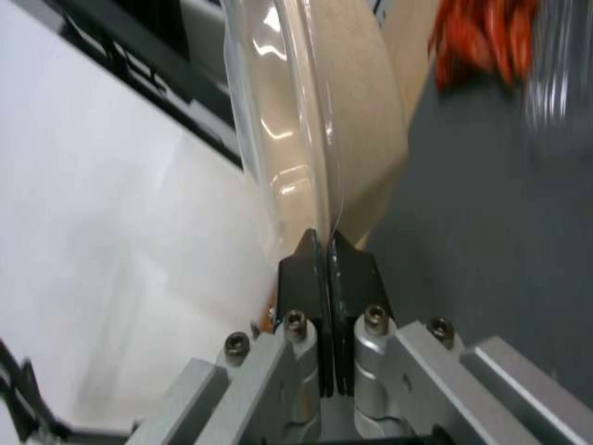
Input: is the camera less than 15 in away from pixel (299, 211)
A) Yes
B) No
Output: A) Yes
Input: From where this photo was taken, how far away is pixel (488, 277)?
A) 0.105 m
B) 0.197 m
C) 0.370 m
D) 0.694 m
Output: B) 0.197 m
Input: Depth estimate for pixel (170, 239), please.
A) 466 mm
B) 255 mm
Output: A) 466 mm
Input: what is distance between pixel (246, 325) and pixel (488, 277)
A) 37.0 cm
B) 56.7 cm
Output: A) 37.0 cm
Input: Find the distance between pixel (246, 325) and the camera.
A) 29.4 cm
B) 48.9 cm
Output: B) 48.9 cm
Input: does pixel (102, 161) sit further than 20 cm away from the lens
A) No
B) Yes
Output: B) Yes
